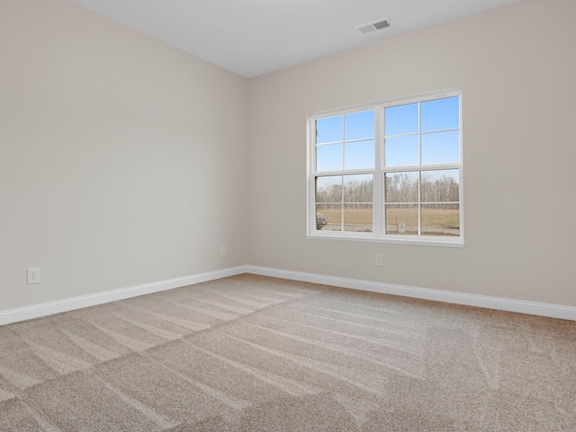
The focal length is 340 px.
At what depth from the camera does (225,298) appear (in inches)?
141

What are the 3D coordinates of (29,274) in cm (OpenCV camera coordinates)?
(-216, 49, 298)

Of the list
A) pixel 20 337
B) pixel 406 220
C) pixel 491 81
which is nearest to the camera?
pixel 20 337

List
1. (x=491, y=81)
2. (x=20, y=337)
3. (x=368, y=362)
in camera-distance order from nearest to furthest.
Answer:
(x=368, y=362), (x=20, y=337), (x=491, y=81)

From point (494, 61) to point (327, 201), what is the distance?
2267 mm

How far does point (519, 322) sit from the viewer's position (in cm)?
270

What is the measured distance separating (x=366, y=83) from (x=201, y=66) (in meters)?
2.07

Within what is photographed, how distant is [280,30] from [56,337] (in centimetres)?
341

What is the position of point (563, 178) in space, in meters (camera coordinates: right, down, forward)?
(2.32, -0.31, 2.77)

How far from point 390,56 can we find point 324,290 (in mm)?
2692

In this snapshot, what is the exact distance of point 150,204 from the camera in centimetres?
386

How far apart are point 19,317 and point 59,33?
247cm

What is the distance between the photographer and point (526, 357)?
2.06 metres

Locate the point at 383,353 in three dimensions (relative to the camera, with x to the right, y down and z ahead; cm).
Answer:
(62, 89, 217)

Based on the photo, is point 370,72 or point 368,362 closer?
point 368,362

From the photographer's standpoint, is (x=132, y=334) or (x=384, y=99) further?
(x=384, y=99)

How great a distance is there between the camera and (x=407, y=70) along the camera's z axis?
3579 millimetres

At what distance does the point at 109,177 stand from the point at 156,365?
2.16 metres

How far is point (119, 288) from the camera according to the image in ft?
11.7

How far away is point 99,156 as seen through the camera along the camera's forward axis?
135 inches

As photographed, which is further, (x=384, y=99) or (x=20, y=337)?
(x=384, y=99)

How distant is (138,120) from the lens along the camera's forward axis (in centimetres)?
374

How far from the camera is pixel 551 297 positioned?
112 inches
